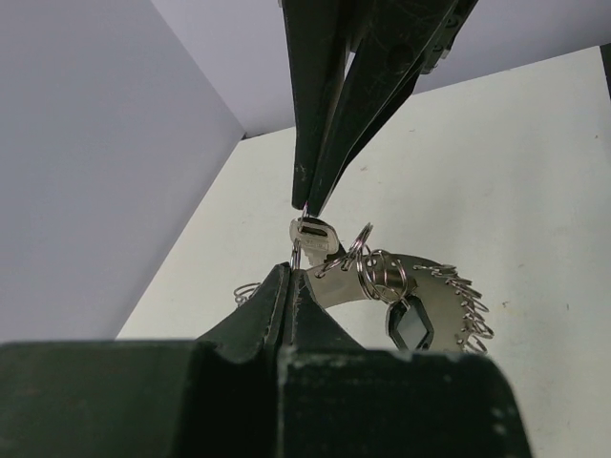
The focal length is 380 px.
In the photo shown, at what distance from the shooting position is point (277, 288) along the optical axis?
0.384 feet

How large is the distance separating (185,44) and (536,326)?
825mm

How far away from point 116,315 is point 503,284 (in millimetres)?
616

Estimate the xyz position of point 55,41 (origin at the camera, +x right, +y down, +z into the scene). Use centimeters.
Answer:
(-39.7, -30.8, 59.5)

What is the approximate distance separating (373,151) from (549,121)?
0.806 feet

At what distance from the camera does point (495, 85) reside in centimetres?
57.5

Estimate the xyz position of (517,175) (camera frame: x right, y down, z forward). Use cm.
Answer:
(25.7, -7.0, 44.6)

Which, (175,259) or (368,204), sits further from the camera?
(175,259)

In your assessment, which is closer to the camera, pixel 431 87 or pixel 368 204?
pixel 368 204

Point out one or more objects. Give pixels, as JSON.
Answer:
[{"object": "small silver key", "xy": [314, 236]}]

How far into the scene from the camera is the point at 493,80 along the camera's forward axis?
1.919ft

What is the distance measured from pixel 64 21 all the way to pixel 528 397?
80.8 centimetres

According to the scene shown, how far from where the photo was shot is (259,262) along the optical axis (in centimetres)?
58.2

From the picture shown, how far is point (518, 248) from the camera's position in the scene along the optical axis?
387mm

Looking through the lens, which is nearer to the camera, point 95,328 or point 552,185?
point 552,185

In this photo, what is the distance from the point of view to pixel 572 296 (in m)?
0.33

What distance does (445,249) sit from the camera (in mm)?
431

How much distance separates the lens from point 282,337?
82 millimetres
